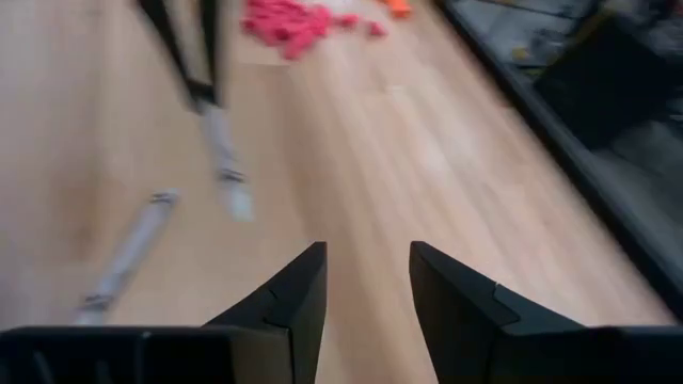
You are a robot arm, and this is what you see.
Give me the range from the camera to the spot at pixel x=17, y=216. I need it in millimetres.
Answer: 169 millimetres.
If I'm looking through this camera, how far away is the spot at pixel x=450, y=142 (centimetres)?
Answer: 31.4 centimetres.
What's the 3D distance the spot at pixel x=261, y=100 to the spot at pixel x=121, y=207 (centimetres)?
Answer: 12.9 centimetres.
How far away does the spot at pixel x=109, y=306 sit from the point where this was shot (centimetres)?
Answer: 15.9 centimetres.
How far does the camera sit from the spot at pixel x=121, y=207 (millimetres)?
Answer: 187 millimetres.
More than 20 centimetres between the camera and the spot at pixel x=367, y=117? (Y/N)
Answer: Y.
